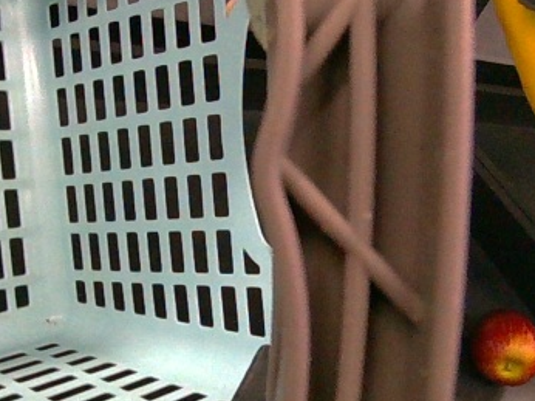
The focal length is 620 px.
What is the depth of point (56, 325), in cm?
33.9
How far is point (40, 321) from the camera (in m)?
0.334
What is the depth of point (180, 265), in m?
0.308
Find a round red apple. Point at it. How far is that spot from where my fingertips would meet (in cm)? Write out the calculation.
Where the fingertips would meet: at (295, 359), depth ~ 10.2 cm
Round red apple: at (506, 346), depth ~ 68.9 cm
Forward = object depth - fingertip depth = 68.9 - 10.2 = 58.7 cm
Right of the fingertips ~ 29.6 cm
Down from the fingertips ~ 9.3 cm
Straight-line distance = sqrt(forward**2 + right**2 + down**2) = sqrt(58.7**2 + 29.6**2 + 9.3**2) = 66.4 cm
